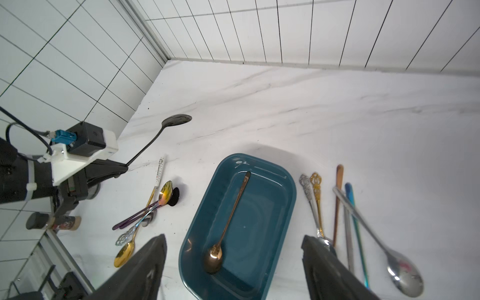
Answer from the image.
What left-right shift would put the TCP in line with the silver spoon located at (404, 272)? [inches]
Just about 10.2 in to the right.
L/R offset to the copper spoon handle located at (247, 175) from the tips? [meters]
Roughly 0.030 m to the right.
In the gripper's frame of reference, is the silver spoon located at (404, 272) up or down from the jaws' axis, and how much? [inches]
Go 7.1 in down.
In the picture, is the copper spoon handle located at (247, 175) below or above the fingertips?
The copper spoon handle located at (247, 175) appears above the fingertips in the picture.
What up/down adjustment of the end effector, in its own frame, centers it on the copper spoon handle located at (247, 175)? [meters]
Move 0.138 m down.
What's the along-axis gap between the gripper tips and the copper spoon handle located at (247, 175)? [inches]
Estimated 10.4 in.
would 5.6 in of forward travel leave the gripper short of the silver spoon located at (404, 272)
No
